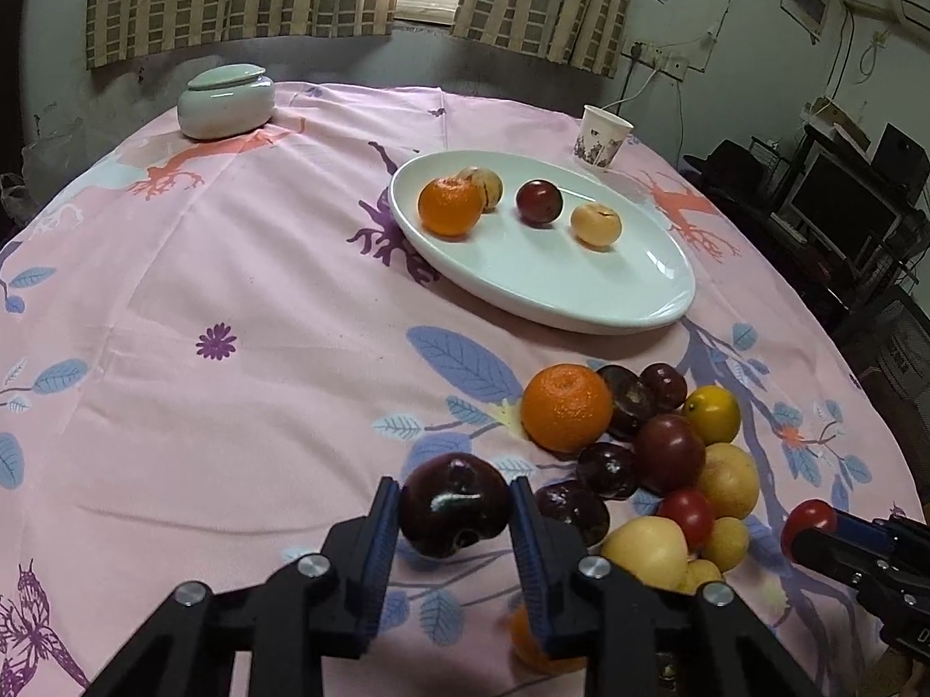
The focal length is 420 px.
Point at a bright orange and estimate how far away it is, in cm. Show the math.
Location: (567, 401)
Opposite edges: (566, 364), (566, 453)
Apparent size = 453 - 364 = 89 px
Real size ≈ 4.4 cm
Distance = focal length × real size / apparent size = 420 × 4.4 / 89 = 20.8 cm
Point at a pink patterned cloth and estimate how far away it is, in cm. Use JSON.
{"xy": [188, 374], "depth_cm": 19.2}
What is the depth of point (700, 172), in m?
1.078
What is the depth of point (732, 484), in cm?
17.6
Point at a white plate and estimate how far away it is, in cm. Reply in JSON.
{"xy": [540, 276], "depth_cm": 29.4}
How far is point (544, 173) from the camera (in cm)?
38.8
